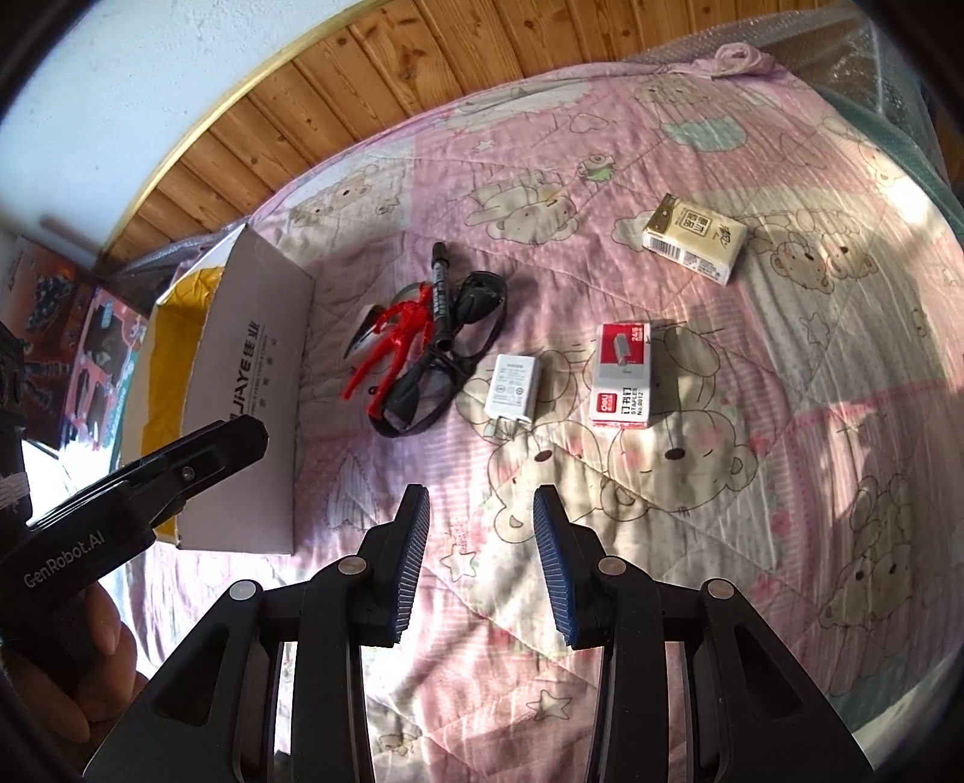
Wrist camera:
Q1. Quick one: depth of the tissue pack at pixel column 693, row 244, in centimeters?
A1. ~22.3 cm

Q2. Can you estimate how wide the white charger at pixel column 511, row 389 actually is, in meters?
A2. ~0.032 m

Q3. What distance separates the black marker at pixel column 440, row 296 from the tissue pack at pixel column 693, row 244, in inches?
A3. ~7.8 in

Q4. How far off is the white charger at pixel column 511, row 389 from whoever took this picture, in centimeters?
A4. ~24.7 cm

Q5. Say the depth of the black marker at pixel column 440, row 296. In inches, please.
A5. ~10.9 in

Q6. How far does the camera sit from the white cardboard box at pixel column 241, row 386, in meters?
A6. ~0.276 m

